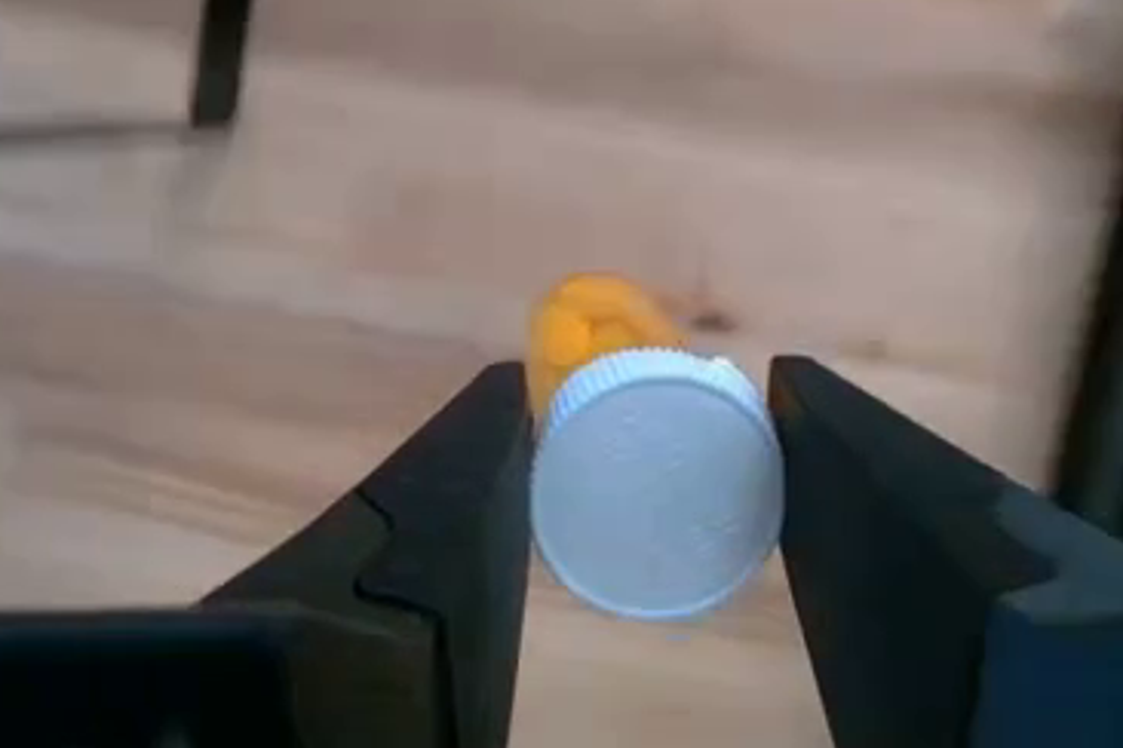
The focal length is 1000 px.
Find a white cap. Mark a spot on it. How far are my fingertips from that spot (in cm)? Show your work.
Where the fingertips would meet: at (658, 402), depth ~ 10.9 cm
White cap: at (658, 482), depth ~ 9.6 cm
Ahead = object depth - fingertip depth = 9.6 - 10.9 = -1.3 cm
Right of the fingertips ~ -0.1 cm
Down from the fingertips ~ 0.6 cm
Total distance = sqrt(ahead**2 + right**2 + down**2) = sqrt((-1.3)**2 + (-0.1)**2 + 0.6**2) = 1.4 cm
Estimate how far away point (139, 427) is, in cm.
25.4
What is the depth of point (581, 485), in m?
0.096
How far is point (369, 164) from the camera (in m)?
0.248
